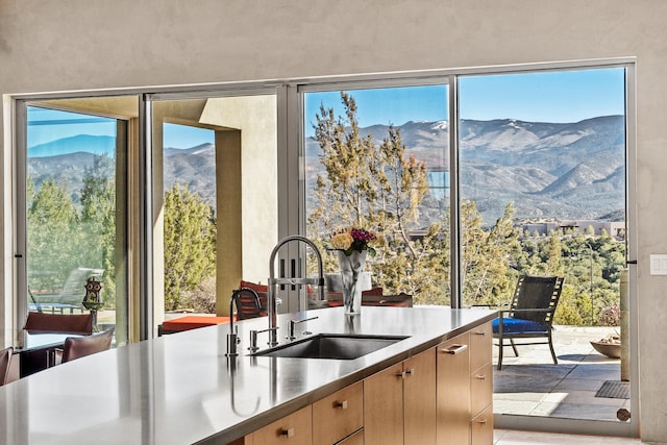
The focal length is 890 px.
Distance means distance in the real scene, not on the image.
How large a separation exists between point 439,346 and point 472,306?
2.36m

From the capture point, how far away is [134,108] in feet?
22.3

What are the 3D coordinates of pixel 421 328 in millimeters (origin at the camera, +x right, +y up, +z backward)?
(380, -459, -3850)

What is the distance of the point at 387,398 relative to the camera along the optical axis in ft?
9.95

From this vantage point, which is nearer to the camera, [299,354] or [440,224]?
[299,354]

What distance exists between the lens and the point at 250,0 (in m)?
6.32

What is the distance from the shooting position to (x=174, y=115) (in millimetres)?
6676

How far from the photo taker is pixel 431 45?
5930 millimetres

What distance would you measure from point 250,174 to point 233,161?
0.53 feet

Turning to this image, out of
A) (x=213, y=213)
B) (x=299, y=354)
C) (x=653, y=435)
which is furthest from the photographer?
(x=213, y=213)

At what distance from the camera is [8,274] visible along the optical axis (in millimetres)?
6910

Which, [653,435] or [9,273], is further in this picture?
[9,273]

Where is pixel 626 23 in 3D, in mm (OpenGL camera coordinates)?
(1824, 1237, -5543)

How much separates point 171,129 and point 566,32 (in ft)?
9.57

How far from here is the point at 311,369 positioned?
2736 millimetres

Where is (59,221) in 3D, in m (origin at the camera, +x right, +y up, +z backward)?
(-2.13, 0.01, -6.96)

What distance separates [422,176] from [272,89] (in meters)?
1.27

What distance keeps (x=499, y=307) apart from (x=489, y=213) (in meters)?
0.63

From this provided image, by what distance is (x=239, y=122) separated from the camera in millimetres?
6496

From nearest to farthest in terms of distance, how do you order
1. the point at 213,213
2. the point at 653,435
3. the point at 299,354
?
the point at 299,354
the point at 653,435
the point at 213,213

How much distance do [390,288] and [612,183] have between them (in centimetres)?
162

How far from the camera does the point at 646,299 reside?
18.0 feet

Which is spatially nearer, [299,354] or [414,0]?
[299,354]
